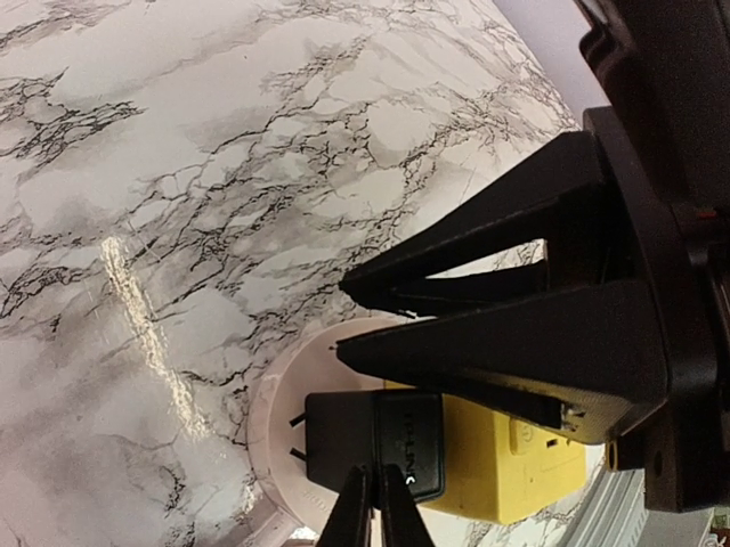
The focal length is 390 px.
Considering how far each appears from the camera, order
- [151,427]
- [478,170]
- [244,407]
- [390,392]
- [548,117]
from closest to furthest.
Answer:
[390,392], [151,427], [244,407], [478,170], [548,117]

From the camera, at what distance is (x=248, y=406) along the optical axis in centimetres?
15.4

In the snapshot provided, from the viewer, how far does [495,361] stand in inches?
2.68

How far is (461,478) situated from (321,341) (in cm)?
7.3

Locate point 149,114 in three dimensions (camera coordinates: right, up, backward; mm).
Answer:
(-114, 86, -163)

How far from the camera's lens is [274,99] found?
20.7cm

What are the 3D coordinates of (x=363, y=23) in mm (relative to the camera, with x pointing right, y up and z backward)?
(-7, 220, -279)

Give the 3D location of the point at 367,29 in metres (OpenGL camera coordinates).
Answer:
(-0.003, 0.214, -0.280)

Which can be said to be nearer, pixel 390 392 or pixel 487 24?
pixel 390 392

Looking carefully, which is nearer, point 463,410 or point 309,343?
point 463,410

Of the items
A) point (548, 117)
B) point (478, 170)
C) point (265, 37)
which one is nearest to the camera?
point (265, 37)

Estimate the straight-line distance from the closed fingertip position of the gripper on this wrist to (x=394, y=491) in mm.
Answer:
17

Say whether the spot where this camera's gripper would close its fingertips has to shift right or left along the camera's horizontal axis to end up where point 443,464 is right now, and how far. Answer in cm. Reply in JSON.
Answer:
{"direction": "right", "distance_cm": 2.0}

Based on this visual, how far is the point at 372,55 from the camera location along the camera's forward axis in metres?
0.270

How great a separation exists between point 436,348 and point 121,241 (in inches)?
5.58

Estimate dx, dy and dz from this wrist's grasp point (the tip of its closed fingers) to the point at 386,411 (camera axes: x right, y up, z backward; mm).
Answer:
(3, 18, -7)

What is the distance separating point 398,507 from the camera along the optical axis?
2.79 inches

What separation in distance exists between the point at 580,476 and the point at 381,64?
0.298 meters

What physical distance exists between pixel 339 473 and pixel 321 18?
0.995 feet

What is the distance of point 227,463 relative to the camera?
14.1 centimetres

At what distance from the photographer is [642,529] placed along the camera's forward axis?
0.304 m

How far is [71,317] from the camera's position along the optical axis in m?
0.123

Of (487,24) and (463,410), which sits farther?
(487,24)

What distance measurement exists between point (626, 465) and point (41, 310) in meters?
0.206

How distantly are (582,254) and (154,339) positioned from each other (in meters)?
0.155

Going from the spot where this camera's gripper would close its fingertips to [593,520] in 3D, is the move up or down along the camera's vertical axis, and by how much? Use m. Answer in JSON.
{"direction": "down", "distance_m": 0.159}

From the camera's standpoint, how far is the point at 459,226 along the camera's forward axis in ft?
0.289
